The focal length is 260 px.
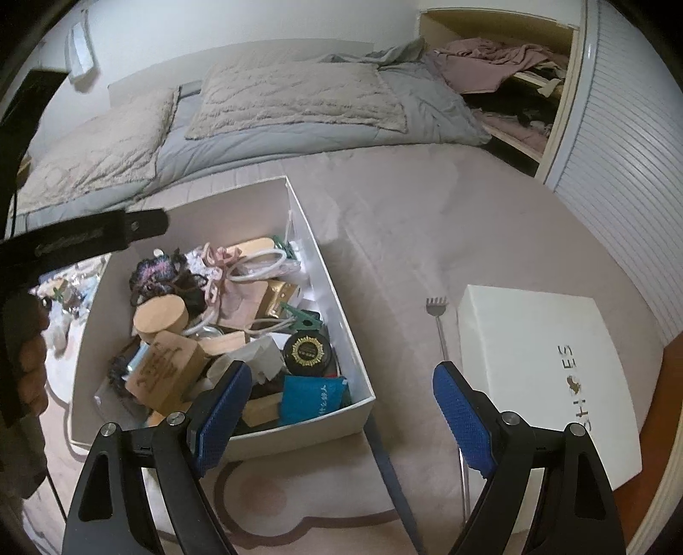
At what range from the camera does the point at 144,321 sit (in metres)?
0.221

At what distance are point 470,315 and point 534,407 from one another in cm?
13.9

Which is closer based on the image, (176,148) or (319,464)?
(319,464)

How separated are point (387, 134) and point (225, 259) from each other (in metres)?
0.651

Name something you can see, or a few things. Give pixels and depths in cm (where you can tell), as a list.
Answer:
- white shoebox lid [542, 367]: 23.1 cm
- white open box [350, 342]: 17.4 cm
- blue pouch [314, 399]: 20.1 cm
- black round tin [308, 353]: 24.8 cm
- metal back scratcher [440, 325]: 33.0 cm
- open wardrobe [512, 64]

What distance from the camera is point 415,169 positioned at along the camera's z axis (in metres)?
0.620

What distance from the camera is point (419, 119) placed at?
27.88 inches

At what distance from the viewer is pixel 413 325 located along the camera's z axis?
12.97 inches

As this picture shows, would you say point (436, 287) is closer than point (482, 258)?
Yes

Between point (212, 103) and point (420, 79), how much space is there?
2.581ft

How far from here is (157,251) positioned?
0.326m

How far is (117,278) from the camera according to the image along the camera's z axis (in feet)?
0.809

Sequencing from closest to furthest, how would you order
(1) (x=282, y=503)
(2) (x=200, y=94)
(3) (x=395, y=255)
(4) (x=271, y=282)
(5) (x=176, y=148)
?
(1) (x=282, y=503)
(4) (x=271, y=282)
(3) (x=395, y=255)
(5) (x=176, y=148)
(2) (x=200, y=94)

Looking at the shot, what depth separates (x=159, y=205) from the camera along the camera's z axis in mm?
530

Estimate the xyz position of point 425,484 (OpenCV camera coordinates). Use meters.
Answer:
(0.080, 0.188, 0.201)

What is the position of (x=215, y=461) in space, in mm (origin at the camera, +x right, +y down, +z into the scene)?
(-42, 54, 65)

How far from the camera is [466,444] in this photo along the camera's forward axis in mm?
74

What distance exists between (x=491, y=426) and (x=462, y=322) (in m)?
0.272
